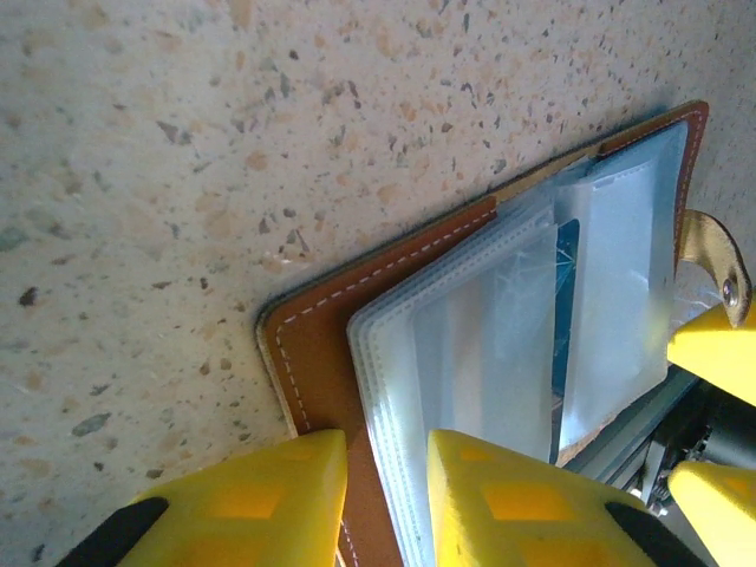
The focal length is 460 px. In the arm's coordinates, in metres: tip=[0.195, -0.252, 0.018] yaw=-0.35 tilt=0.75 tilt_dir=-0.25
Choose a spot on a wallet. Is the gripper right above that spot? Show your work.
Wallet: pixel (302, 339)
Going straight down, the gripper lands at: (384, 451)
Offset right in the picture: about -0.014 m
Offset up in the picture: about 0.029 m
Picture right, in the arm's axes = (cos(yaw), sin(yaw)) = (cos(-0.35), sin(-0.35)) = (0.939, -0.343)
Picture up, in the arm's axes = (-sin(yaw), cos(yaw)) = (0.343, 0.939)
Move = offset right * picture right + offset up * picture up = -0.014 * (0.939, -0.343) + 0.029 * (0.343, 0.939) = (-0.003, 0.032) m
Goal = tip + move = (0.195, -0.252) + (-0.003, 0.032) = (0.192, -0.220) m
Length of the move = sqrt((-0.003)^2 + 0.032^2) = 0.032 m
Lined up (within 0.02 m)? 0.032 >= 0.02, so no
